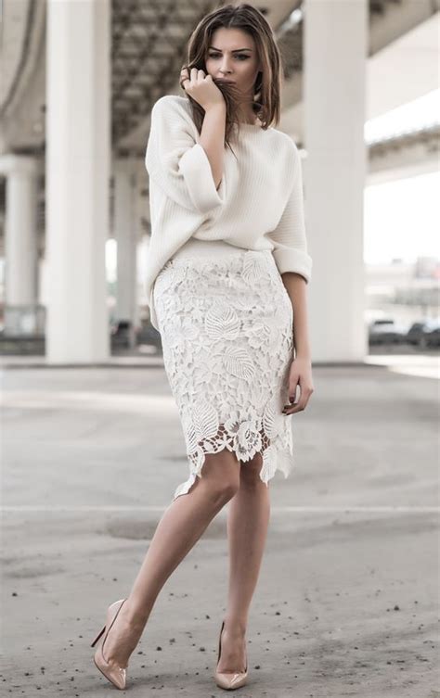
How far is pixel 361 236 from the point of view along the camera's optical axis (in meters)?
25.5

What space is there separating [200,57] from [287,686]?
1821mm

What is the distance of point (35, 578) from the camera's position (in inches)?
179

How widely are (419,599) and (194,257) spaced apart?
1860mm

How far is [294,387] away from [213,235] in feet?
1.62

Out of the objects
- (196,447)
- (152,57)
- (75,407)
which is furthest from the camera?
(152,57)

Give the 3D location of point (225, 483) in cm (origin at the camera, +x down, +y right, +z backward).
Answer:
(37, 1, -302)

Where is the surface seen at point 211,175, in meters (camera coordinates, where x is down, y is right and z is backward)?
(-0.46, -0.02, -2.96)

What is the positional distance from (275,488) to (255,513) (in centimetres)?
388

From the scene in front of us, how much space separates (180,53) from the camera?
4381 centimetres

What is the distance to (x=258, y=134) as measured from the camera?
3207 mm

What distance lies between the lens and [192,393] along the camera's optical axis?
3.02 metres

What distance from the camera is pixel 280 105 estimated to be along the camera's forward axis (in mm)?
3199

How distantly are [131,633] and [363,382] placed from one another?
15839 millimetres

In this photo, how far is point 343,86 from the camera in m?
25.4

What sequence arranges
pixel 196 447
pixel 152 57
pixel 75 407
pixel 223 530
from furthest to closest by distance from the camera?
pixel 152 57 > pixel 75 407 > pixel 223 530 > pixel 196 447

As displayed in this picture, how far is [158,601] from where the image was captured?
4207 millimetres

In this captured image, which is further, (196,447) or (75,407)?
(75,407)

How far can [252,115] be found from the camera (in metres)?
3.22

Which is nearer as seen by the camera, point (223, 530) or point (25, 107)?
point (223, 530)

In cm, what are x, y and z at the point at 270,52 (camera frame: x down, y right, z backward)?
(-84, 14, -312)

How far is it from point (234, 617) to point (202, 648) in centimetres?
43

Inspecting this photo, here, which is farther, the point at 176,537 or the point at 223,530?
the point at 223,530
